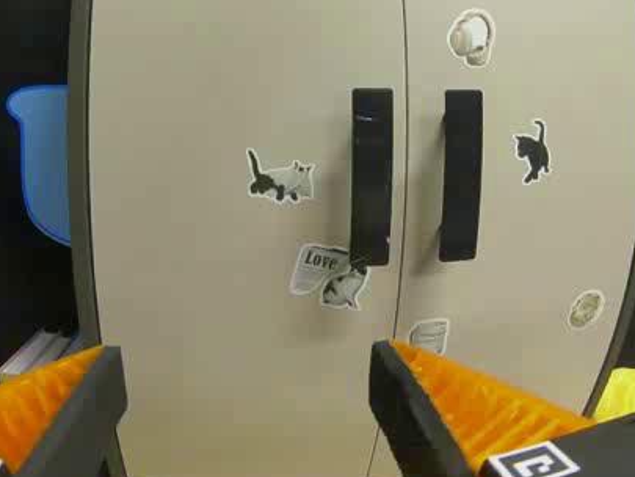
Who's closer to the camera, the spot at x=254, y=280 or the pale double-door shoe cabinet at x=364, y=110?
The pale double-door shoe cabinet at x=364, y=110
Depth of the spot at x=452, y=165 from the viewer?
35.4 centimeters
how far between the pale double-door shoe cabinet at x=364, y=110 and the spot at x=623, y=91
26.7 centimeters
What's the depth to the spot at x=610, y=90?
39.1 centimeters
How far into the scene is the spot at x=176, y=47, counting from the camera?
34.5 centimeters
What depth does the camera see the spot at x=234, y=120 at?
36.8 centimeters
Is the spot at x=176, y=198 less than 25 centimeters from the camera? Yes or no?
No
